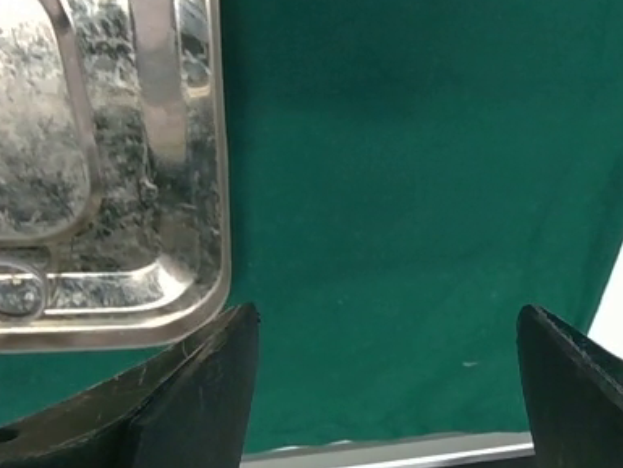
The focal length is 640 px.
(1) Tell me the distance from the camera to point <385, 141>. A rough figure will do. Don't use digits.
Solution: Nineteen centimetres.
(2) checking depth order, point <601, 191> or point <55, 400> nearer the camera?
Solution: Point <601, 191>.
(3) Need the closer of point <447, 446> and point <300, 378> to the camera.
Solution: Point <300, 378>.
(4) Which has the larger depth value, point <326, 337> or point <12, 187>?
Solution: Point <326, 337>.
